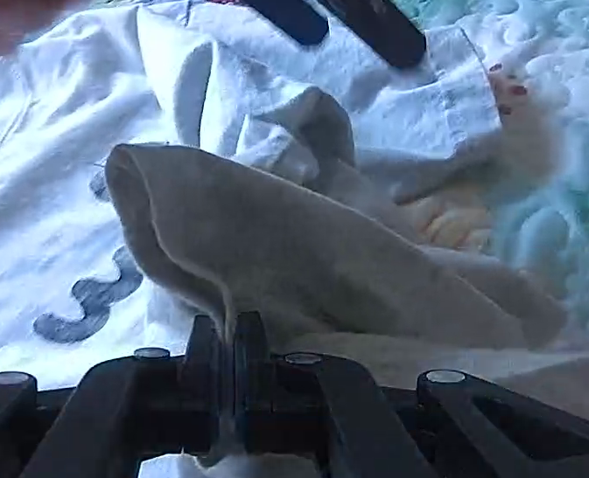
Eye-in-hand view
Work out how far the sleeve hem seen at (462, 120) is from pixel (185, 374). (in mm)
It comes to 215 mm.
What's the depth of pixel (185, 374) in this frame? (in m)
Maybe 0.096 m.
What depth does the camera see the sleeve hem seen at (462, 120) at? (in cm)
27.7 cm, roughly.
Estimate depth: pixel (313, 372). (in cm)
Roughly 9.4 cm from the viewpoint.
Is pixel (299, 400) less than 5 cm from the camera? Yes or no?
no
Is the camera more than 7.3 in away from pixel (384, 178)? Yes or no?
yes
